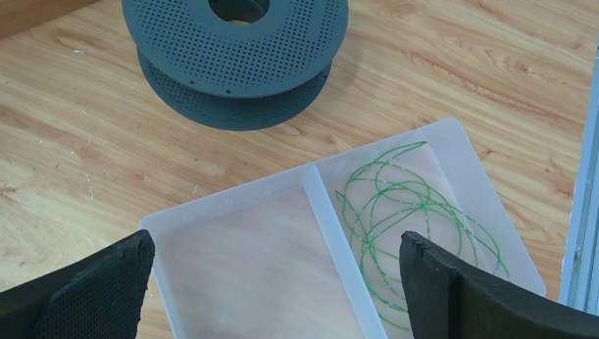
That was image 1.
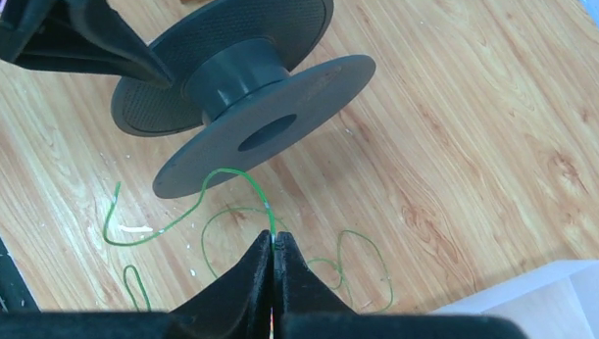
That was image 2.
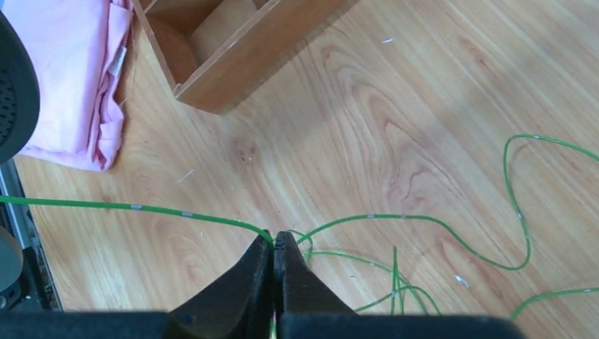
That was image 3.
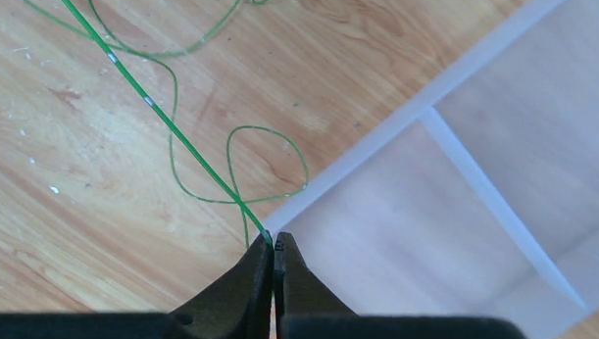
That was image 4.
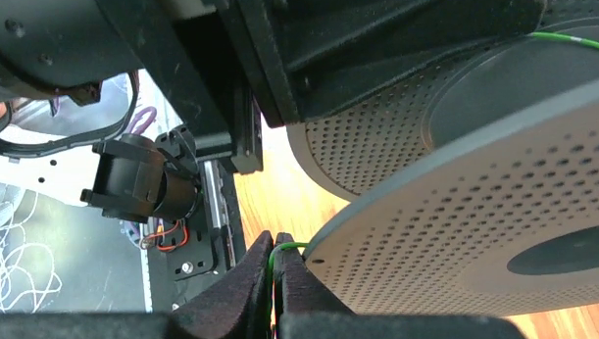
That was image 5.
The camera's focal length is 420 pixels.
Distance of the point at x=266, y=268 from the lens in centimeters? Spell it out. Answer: eleven centimetres
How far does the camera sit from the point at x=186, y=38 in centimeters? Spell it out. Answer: nine centimetres
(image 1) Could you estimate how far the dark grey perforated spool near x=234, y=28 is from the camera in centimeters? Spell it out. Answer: thirty-seven centimetres
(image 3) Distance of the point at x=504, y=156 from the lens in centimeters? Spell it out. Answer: twenty-five centimetres
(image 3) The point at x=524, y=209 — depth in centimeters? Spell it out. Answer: twenty-four centimetres
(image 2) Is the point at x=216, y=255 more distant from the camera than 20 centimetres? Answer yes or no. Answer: yes
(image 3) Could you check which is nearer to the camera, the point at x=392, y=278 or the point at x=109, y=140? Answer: the point at x=392, y=278
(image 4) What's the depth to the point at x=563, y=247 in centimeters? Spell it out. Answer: thirty-one centimetres
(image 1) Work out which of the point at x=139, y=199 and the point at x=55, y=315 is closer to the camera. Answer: the point at x=55, y=315
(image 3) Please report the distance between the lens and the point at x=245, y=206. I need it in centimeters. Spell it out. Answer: thirty-three centimetres
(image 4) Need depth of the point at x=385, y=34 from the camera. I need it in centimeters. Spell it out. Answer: twenty-nine centimetres
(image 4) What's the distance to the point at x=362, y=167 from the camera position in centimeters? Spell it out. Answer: thirty-one centimetres
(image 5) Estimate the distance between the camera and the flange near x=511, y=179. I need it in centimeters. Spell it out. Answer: eight centimetres
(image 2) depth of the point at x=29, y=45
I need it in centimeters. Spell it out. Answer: nineteen centimetres
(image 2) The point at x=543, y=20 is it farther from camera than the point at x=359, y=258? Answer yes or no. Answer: yes
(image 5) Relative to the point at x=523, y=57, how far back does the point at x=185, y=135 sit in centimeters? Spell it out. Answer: forty-two centimetres
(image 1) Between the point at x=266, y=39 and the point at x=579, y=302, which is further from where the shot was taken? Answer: the point at x=579, y=302
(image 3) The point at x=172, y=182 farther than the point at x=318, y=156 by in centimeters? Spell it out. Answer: seven centimetres
